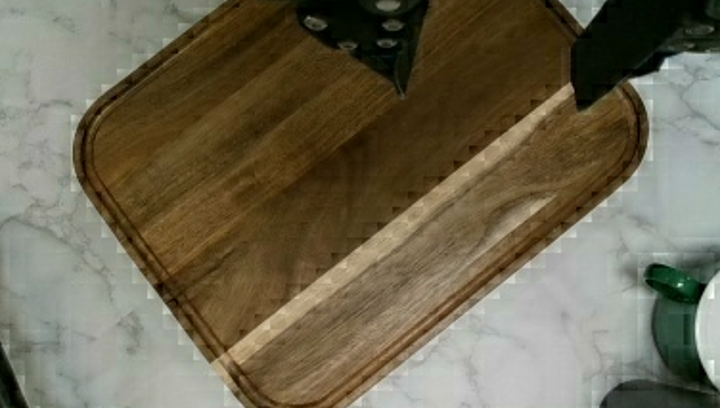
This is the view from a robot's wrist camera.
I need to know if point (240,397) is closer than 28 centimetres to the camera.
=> no
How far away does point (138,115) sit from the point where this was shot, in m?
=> 0.488 metres
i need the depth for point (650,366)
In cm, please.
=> 45.1 centimetres
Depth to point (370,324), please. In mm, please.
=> 453 millimetres
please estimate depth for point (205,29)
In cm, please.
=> 49.5 centimetres
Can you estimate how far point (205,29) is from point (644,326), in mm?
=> 425 millimetres
